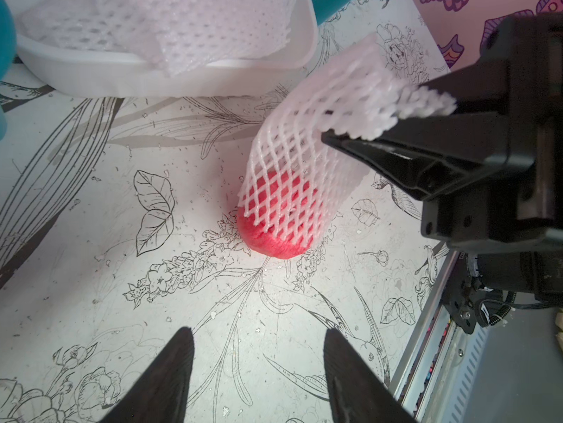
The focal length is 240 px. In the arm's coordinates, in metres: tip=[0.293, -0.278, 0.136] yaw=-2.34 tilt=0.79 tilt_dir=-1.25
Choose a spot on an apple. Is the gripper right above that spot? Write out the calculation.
Apple: at (274, 240)
Where the gripper would land: (200, 299)
Offset right in the picture ≈ 0.042 m
Offset up in the picture ≈ 0.045 m
Picture right, in the arm's axes = (cos(yaw), sin(yaw)) = (cos(-2.34), sin(-2.34)) = (-0.696, -0.718)
Picture up, in the arm's axes = (-sin(yaw), cos(yaw)) = (0.718, -0.696)
Move = offset right · picture right + offset up · picture up = 0.042 · (-0.696, -0.718) + 0.045 · (0.718, -0.696) = (0.003, -0.061) m
Target = tip + move = (0.293, -0.278) + (0.003, -0.061) = (0.296, -0.339) m
Distance to move = √(0.003² + (-0.061)²) = 0.061 m
Lined up (within 0.02 m)? 0.061 ≥ 0.02, so no
